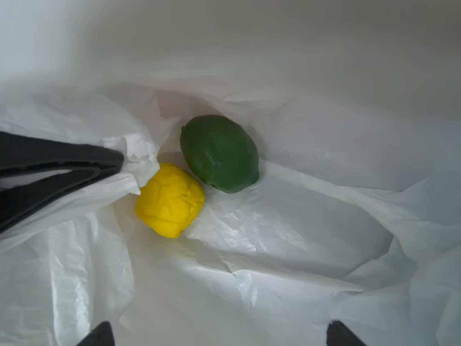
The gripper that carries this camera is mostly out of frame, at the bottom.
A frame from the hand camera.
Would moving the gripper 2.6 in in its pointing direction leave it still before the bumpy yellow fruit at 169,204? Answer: yes
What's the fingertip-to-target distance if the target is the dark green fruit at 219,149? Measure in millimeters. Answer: About 159 mm straight-line.
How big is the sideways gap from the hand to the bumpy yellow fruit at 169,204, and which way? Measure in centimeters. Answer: Roughly 5 cm left for the bumpy yellow fruit at 169,204.
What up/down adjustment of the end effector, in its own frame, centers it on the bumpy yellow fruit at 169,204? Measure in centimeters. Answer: The TCP, moving up or down in gripper coordinates to center on the bumpy yellow fruit at 169,204, needs to go 2 cm down.
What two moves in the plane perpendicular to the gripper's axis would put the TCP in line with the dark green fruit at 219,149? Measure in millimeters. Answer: Aligning the claw with the dark green fruit at 219,149 in the end effector's frame takes 4 mm left and 26 mm up.
